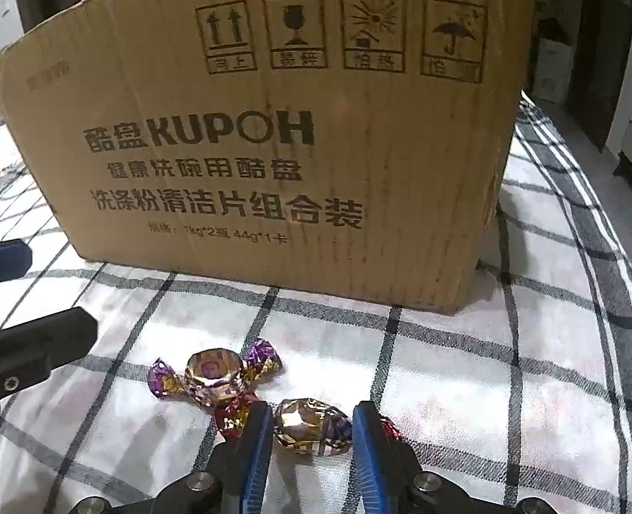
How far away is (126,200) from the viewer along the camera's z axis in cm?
16.0

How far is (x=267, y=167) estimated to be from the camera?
5.11 inches

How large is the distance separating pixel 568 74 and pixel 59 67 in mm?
3612

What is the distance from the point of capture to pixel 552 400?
0.418ft

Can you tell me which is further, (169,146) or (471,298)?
(471,298)

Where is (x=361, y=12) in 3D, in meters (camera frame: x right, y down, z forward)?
(0.012, -0.067, 0.083)

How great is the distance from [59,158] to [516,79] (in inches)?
7.59

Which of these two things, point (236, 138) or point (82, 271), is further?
point (82, 271)

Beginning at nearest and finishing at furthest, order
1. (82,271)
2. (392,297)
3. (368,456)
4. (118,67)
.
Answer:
(368,456)
(118,67)
(392,297)
(82,271)

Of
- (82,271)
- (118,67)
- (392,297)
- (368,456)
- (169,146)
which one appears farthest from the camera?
(82,271)

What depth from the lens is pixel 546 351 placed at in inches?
5.73

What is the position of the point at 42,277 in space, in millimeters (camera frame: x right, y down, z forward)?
(-195, 7, 211)

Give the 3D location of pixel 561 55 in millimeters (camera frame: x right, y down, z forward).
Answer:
(2077, -1844, 2326)

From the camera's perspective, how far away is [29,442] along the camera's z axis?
0.123m

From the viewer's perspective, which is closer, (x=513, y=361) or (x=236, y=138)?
(x=236, y=138)

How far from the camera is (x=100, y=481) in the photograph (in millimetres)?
113

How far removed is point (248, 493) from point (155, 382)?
8.5 centimetres

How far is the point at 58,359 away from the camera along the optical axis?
0.095m

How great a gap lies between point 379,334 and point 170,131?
0.122 meters

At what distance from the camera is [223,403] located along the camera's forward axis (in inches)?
5.25

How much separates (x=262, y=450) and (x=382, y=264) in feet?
0.292

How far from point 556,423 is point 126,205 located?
0.220 meters

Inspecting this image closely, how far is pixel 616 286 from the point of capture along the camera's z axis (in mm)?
170
